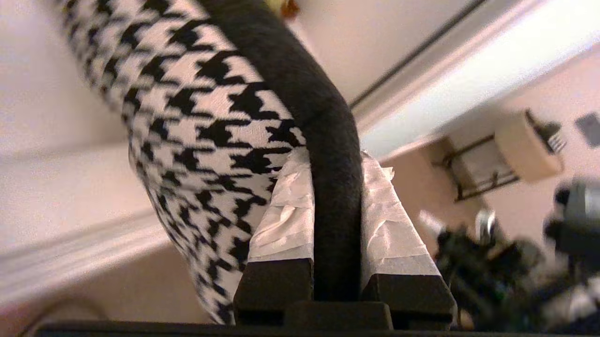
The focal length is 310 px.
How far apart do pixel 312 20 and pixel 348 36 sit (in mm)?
133

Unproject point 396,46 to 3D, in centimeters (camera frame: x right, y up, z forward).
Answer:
(20.8, 27.3, 65.4)

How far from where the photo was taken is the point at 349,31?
73.6 cm

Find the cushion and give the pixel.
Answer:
(211, 116)

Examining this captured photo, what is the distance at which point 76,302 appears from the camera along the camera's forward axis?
72.7 cm

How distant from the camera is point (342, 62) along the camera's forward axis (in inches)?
30.33

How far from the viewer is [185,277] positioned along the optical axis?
91.2 cm

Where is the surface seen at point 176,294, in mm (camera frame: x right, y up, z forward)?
(-358, -355, 888)

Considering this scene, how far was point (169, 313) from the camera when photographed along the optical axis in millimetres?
852

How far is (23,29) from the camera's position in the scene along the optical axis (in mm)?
442

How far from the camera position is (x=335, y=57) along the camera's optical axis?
30.80 inches

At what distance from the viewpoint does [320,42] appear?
809 millimetres
